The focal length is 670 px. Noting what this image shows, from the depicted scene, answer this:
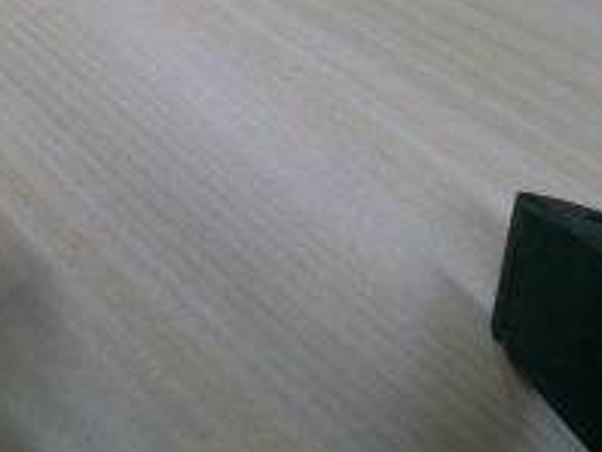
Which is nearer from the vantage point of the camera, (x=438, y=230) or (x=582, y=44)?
(x=438, y=230)

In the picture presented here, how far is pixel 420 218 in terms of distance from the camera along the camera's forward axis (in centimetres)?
11.5

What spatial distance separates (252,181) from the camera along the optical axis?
0.370ft

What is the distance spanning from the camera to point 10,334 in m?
0.095

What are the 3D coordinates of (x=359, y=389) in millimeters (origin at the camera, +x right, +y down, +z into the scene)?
(8, 23, 101)

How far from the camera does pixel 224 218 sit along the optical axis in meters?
0.109

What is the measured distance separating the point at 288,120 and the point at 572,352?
0.197 ft

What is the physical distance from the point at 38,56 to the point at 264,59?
4.3cm

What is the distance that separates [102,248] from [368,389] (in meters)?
0.045

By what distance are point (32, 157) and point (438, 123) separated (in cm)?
7.2

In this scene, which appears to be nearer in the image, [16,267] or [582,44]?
[16,267]

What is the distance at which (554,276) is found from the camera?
8.0 centimetres

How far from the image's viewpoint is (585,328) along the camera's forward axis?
0.250 feet

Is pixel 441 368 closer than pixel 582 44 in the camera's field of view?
Yes

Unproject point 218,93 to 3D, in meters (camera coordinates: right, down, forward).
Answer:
(-0.015, -0.024, 0.119)

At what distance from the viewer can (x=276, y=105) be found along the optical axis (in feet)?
0.395

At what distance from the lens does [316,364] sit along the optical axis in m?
0.102

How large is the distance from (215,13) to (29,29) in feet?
0.120

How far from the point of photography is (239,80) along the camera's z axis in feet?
0.398

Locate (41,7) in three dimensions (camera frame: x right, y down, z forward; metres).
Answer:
(-0.051, -0.043, 0.121)

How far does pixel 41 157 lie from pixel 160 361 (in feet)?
0.134
